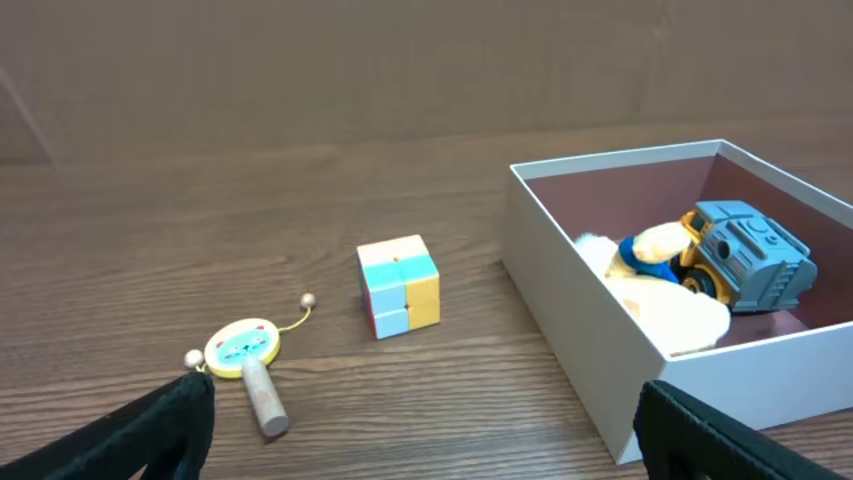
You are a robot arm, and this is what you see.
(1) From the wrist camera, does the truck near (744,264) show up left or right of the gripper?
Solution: Easy: right.
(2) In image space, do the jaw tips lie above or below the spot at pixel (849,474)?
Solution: In the photo, the jaw tips are above the spot at pixel (849,474).
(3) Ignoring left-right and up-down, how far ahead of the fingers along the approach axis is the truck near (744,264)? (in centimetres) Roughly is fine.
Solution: Something like 18 cm.
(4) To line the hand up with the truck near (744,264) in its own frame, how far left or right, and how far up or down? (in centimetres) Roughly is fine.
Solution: Move the gripper 21 cm right and 7 cm down.
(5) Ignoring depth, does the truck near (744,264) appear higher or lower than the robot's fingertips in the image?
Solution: The truck near (744,264) is higher in the image.
